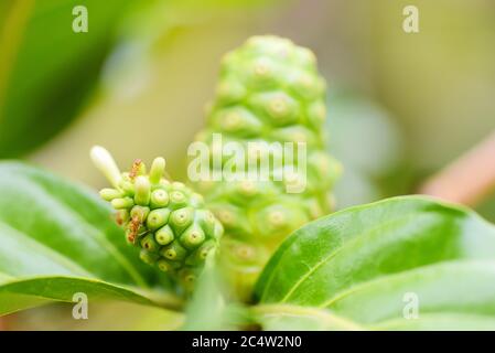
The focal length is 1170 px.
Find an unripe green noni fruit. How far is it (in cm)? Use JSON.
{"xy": [266, 146], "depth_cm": 28.8}
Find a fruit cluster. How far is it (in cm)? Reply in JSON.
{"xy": [160, 216], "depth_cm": 24.4}
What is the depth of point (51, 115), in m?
0.376
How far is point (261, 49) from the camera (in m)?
0.299
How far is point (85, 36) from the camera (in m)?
0.376
